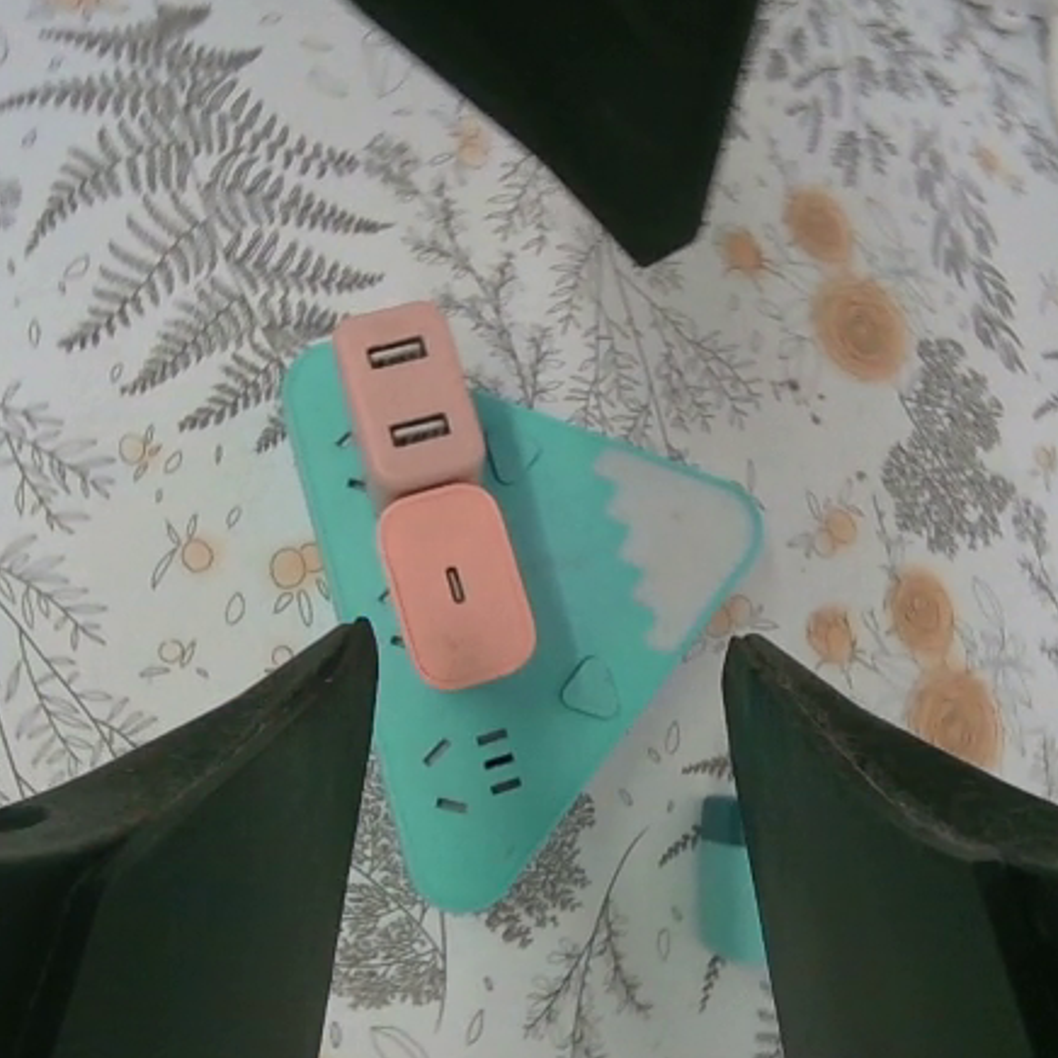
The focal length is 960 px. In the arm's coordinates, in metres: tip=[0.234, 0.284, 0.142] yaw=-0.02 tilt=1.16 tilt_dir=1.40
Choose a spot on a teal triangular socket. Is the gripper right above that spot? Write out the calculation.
Teal triangular socket: pixel (508, 814)
Going straight down, the gripper lands at: (461, 686)
Gap right in the picture: about 0.023 m
Gap up in the picture: about -0.027 m
Picture right, in the arm's axes = (cos(yaw), sin(yaw)) = (cos(-0.02), sin(-0.02)) = (1.000, -0.020)
Picture up, in the arm's axes = (-sin(yaw), cos(yaw)) = (0.020, 1.000)
Move = gap right * picture right + gap up * picture up = 0.023 * (1.000, -0.020) + (-0.027) * (0.020, 1.000) = (0.022, -0.027) m
New position = tip + move = (0.234, 0.284) + (0.022, -0.027) = (0.256, 0.257) m
Length of the move = sqrt(0.022^2 + (-0.027)^2) = 0.035 m
Lined up (within 0.02 m)? 0.035 >= 0.02, so no
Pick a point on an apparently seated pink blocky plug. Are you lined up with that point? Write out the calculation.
Apparently seated pink blocky plug: pixel (450, 586)
Going straight down, the gripper lands at: (461, 686)
Gap right in the picture: about -0.004 m
Gap up in the picture: about 0.021 m
Picture right, in the arm's axes = (cos(yaw), sin(yaw)) = (cos(-0.02), sin(-0.02)) = (1.000, -0.020)
Picture up, in the arm's axes = (-sin(yaw), cos(yaw)) = (0.020, 1.000)
Move = gap right * picture right + gap up * picture up = -0.004 * (1.000, -0.020) + 0.021 * (0.020, 1.000) = (-0.004, 0.021) m
New position = tip + move = (0.234, 0.284) + (-0.004, 0.021) = (0.230, 0.305) m
Length of the move = sqrt((-0.004)^2 + 0.021^2) = 0.021 m
Lined up (within 0.02 m)? 0.021 >= 0.02, so no
